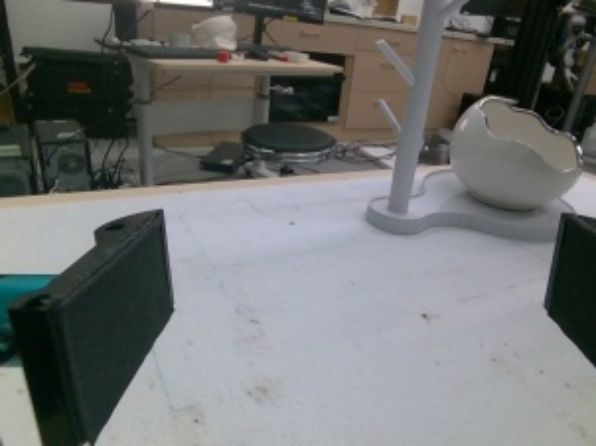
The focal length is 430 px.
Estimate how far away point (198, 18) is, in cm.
192.7
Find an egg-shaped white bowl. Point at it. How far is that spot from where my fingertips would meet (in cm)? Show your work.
Where the fingertips would meet: at (352, 237), depth ~ 11.4 cm
Egg-shaped white bowl: at (518, 162), depth ~ 41.1 cm
Forward = object depth - fingertip depth = 41.1 - 11.4 = 29.7 cm
Right of the fingertips ~ 18.5 cm
Down from the fingertips ~ -5.2 cm
Distance = sqrt(forward**2 + right**2 + down**2) = sqrt(29.7**2 + 18.5**2 + (-5.2)**2) = 35.4 cm
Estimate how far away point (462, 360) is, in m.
0.261
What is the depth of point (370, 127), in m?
3.293
